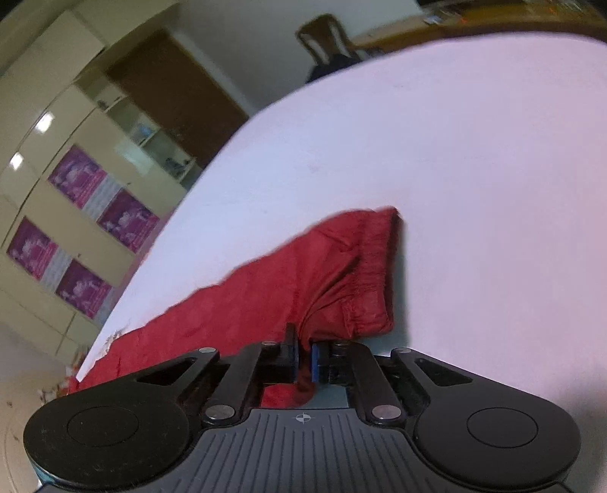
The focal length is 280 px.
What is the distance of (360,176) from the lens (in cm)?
30.3

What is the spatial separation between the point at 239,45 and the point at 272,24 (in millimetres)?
529

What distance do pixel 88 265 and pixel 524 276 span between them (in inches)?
104.65

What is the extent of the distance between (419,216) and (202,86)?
2987 mm

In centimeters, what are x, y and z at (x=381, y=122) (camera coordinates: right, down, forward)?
(10.1, -19.0, 34.4)

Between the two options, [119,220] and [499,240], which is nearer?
[499,240]

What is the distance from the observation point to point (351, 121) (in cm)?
39.7

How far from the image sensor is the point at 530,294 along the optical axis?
0.427 feet

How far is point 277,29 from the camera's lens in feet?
5.146

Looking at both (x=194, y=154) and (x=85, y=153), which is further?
(x=194, y=154)

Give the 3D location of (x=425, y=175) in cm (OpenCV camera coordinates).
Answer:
(10.9, -8.2, 23.9)

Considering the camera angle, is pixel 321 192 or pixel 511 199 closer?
pixel 511 199

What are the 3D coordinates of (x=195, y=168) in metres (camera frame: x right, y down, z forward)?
(-1.052, -0.918, 2.522)

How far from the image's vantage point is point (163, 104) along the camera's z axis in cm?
219.6

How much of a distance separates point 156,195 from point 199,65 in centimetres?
145.8

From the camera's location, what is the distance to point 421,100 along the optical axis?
1.031 ft

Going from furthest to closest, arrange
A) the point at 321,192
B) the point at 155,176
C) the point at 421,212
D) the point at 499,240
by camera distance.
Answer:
the point at 155,176, the point at 321,192, the point at 421,212, the point at 499,240

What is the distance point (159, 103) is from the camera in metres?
2.172

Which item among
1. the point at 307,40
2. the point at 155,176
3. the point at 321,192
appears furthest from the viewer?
the point at 155,176

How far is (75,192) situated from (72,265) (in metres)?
0.613

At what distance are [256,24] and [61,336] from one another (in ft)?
10.044

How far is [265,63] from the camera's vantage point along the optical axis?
1999mm

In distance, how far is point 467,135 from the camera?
22.9cm
